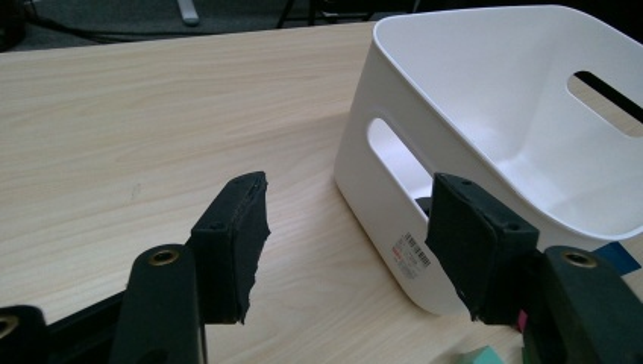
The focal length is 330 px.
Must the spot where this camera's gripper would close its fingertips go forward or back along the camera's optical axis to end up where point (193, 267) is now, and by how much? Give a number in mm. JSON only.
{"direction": "back", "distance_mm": 44}

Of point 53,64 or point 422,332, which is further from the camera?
point 53,64

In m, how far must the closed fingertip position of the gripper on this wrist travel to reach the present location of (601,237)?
0.108

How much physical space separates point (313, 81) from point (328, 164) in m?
0.134

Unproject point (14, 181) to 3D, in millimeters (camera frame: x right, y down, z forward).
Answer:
(-240, -1, 255)

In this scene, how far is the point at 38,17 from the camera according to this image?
4.304ft

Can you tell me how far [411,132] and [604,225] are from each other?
24.1 centimetres

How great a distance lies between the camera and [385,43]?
231mm

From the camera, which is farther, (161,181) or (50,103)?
(50,103)

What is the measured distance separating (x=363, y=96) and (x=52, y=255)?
0.796 feet

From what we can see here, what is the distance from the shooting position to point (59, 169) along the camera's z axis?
269 millimetres

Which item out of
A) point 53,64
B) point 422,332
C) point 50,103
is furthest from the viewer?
point 53,64

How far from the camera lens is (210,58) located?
0.395 m

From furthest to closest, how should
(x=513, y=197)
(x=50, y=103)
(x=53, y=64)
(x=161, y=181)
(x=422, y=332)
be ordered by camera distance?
(x=53, y=64)
(x=50, y=103)
(x=161, y=181)
(x=422, y=332)
(x=513, y=197)

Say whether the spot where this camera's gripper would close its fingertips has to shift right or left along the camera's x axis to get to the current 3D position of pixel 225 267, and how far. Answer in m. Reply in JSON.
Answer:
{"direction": "left", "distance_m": 0.032}

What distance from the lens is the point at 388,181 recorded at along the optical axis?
224 mm

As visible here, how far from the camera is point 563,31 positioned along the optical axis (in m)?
0.315

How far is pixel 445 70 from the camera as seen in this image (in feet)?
0.977

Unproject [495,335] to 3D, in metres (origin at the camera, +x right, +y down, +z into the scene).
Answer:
(0.135, 0.120, 0.255)

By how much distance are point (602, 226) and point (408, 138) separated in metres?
0.238

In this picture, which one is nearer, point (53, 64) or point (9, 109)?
point (9, 109)

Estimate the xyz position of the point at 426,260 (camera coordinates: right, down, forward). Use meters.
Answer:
(0.068, 0.051, 0.213)

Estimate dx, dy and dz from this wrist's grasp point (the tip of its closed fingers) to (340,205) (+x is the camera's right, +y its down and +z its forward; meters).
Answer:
(0.008, 0.014, 0.188)

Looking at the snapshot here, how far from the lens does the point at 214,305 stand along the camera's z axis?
82 millimetres

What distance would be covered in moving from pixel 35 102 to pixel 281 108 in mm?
231

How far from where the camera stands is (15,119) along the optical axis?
0.291 metres

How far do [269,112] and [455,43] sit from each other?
0.632 feet
